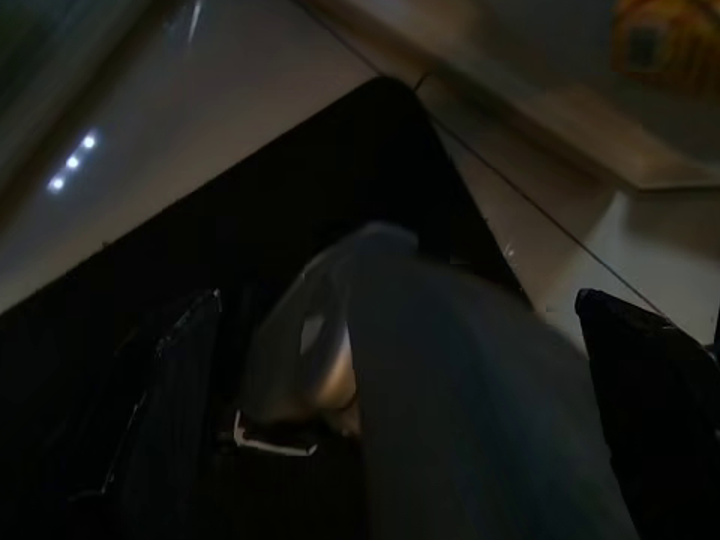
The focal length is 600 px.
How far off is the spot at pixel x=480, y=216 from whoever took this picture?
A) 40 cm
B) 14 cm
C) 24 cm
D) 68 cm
D

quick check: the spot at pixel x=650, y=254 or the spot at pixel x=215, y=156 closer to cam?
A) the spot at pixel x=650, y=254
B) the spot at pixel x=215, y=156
B

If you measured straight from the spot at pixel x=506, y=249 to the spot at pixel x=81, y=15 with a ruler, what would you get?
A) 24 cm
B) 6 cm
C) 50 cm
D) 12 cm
C

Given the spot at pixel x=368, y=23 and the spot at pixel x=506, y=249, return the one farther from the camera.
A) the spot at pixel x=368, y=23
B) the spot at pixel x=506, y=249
B

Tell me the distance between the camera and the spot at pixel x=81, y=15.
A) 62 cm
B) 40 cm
B

